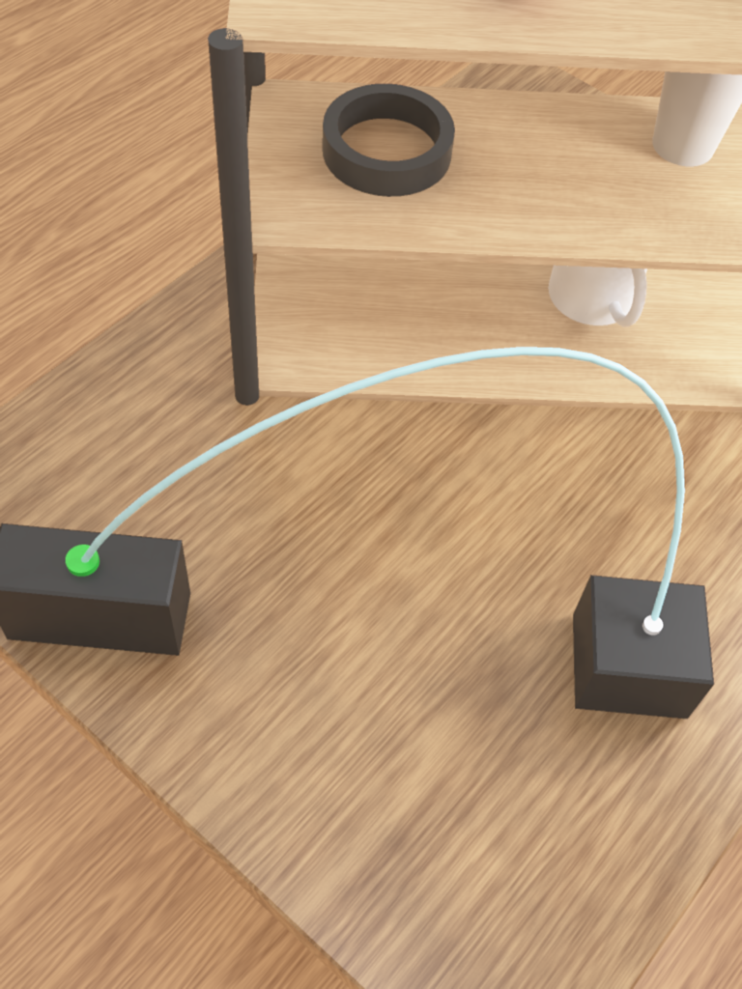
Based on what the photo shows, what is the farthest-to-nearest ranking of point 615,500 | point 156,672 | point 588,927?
point 615,500
point 156,672
point 588,927

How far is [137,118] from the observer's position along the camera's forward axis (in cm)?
211.8

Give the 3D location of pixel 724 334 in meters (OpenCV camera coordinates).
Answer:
(0.310, -0.140, 0.993)

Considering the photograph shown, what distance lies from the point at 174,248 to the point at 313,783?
136.4 cm

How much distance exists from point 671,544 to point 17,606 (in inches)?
17.29

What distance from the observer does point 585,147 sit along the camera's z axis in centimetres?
87.0

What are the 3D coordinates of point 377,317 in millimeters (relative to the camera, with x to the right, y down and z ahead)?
(5, -154, 983)

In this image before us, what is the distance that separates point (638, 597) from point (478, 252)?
26.6cm

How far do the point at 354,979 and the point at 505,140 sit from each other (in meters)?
0.608

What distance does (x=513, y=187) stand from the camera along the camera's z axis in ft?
2.759

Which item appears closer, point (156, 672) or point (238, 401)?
point (156, 672)

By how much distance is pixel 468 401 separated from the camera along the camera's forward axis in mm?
944

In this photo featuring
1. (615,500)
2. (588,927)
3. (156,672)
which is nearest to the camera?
(588,927)

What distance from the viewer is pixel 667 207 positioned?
33.02 inches

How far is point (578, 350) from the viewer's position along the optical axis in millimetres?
975

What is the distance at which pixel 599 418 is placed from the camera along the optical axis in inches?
37.21

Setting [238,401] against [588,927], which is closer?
[588,927]

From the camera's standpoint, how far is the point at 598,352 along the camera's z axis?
975 millimetres

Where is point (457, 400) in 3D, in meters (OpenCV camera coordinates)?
(0.072, -0.079, 0.943)

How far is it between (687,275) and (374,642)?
46.8cm

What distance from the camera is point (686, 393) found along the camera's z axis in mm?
955

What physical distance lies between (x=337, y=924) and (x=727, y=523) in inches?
17.00
